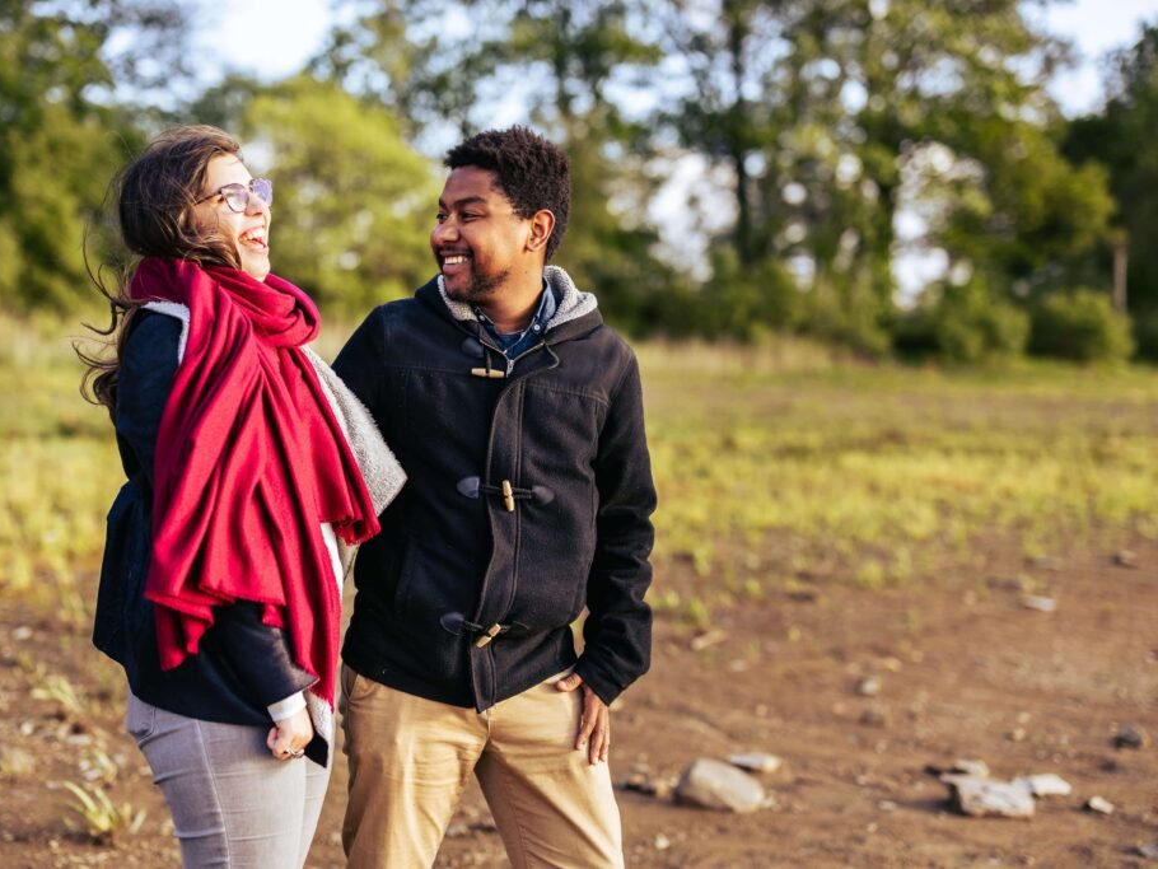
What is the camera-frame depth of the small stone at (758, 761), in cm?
519.1
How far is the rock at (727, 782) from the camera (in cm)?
477.3
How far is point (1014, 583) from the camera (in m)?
8.312
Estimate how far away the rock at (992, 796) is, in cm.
472.3
